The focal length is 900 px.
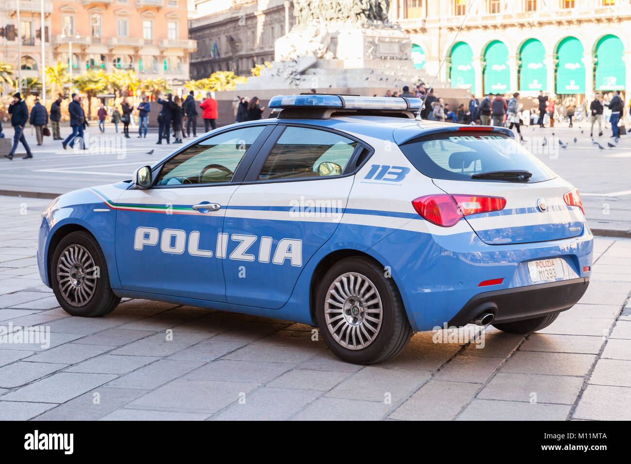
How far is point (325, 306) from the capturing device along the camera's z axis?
533 centimetres

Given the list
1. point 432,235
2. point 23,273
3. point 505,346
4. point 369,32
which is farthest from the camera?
point 369,32

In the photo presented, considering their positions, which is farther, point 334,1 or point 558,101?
point 558,101

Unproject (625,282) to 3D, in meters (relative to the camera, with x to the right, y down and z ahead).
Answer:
(2.70, 0.44, 7.84)

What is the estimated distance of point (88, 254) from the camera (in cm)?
655

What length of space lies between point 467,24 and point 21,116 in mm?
56367

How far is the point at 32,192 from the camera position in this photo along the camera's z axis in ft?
51.2

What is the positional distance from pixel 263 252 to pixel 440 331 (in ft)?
4.67

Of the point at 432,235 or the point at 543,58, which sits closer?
the point at 432,235

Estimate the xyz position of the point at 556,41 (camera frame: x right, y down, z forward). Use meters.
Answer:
(19.10, -15.11, 71.31)

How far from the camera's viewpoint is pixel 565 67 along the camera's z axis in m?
71.5

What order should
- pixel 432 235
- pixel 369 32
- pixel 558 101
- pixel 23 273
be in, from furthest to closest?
1. pixel 558 101
2. pixel 369 32
3. pixel 23 273
4. pixel 432 235

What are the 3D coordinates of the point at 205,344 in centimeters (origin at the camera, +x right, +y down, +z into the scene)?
(-71, 73, 584)

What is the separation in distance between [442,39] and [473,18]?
3.43m

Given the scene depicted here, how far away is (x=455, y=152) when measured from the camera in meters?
5.31

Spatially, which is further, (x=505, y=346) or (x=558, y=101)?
(x=558, y=101)

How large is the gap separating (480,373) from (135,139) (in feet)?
109

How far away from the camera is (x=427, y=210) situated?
4914 millimetres

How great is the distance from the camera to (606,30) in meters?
68.2

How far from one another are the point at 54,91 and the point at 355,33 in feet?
137

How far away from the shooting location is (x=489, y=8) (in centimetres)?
7606

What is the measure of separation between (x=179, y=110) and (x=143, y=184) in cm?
2519
